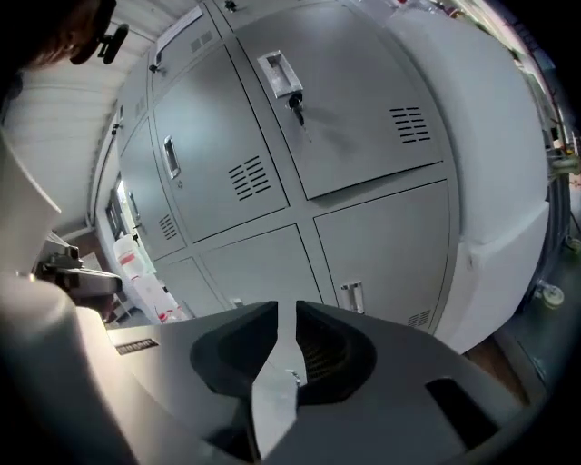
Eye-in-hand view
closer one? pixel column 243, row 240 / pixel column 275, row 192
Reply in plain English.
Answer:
Pretty sure it's pixel column 275, row 192.
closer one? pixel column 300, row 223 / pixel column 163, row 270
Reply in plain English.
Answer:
Pretty sure it's pixel column 300, row 223.
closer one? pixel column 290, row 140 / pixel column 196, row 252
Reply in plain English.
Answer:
Pretty sure it's pixel column 290, row 140.
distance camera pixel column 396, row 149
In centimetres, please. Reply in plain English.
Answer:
Its depth is about 15.6 cm.
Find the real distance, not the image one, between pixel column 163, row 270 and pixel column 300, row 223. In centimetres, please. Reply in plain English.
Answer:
I get 51.5 cm.
